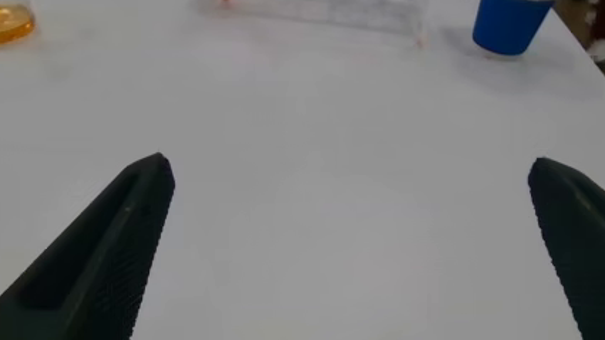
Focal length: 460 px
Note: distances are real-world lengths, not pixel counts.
Please compute the straight-line distance between point x=158, y=98 and point x=80, y=0. Round it. Answer in a sentence. The segment joining point x=158, y=98 and point x=80, y=0 has a length of 21 cm.
is point x=205, y=205 behind point x=80, y=0 depth-wise No.
How far is point x=205, y=205 located from point x=541, y=7? Round it. Tell me briefly. Point x=205, y=205 and point x=541, y=7 sit about 37 cm from each other.
Between point x=386, y=325 and point x=513, y=315, what's the distance? Round it. Tell me briefly. The distance from point x=386, y=325 to point x=513, y=315 is 8 cm.
